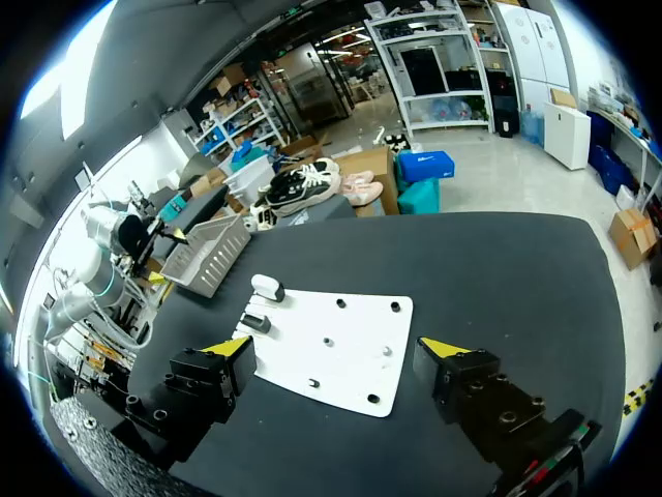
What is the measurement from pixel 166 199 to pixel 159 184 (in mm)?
502

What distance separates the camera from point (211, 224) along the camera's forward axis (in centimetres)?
65.3

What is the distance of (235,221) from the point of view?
53.7cm

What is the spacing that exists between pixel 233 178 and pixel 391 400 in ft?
6.13

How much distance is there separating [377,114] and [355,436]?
4.87m

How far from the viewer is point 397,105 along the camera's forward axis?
2.65 meters

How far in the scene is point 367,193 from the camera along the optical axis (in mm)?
878

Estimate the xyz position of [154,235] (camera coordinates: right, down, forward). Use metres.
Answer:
(-0.378, -0.051, 0.339)

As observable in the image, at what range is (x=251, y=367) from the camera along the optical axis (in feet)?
0.30

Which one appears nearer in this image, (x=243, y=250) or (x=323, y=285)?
(x=323, y=285)

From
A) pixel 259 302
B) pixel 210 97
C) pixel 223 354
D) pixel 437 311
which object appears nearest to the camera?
pixel 223 354

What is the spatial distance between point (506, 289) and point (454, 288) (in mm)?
78

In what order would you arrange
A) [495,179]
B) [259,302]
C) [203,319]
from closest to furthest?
[259,302], [203,319], [495,179]

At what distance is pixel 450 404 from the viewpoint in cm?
5.9

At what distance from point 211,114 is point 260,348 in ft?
14.60

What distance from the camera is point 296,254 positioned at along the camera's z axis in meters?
0.46

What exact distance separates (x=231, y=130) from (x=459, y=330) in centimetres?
456.5

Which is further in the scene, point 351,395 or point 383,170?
point 383,170

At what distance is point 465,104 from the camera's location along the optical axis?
1.88 metres

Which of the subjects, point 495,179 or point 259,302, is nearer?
point 259,302

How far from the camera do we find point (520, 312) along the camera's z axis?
0.20 m

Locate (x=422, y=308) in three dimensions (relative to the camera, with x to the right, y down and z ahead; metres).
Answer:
(0.115, 0.064, 0.269)

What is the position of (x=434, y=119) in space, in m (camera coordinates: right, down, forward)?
(1.348, -1.908, 2.294)
